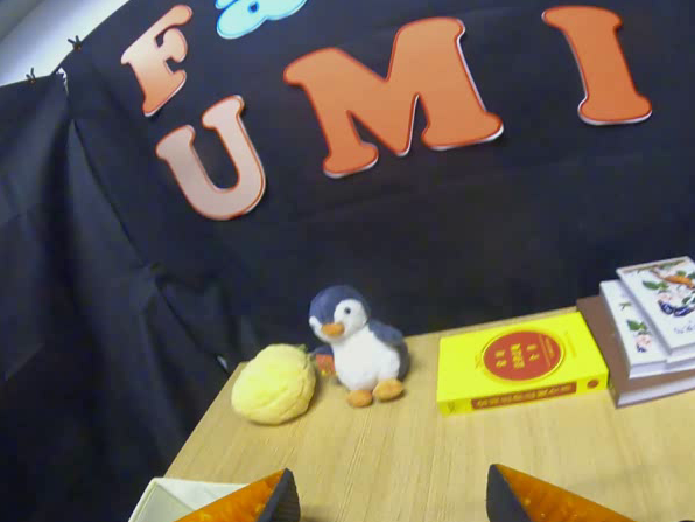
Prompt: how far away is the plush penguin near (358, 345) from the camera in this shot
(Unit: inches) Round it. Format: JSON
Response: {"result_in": 25}

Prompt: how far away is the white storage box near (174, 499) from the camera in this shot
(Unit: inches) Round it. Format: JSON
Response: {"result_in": 15}

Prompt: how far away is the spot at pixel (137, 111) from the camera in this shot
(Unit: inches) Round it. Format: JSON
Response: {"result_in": 36}

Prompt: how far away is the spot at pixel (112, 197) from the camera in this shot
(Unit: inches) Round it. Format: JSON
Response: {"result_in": 42}

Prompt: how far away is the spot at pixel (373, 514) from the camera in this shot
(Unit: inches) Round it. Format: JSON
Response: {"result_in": 16}

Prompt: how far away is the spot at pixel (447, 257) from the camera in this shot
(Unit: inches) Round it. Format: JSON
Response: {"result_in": 31}

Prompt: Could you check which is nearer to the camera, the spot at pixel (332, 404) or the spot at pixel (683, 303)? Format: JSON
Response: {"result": "spot at pixel (683, 303)"}

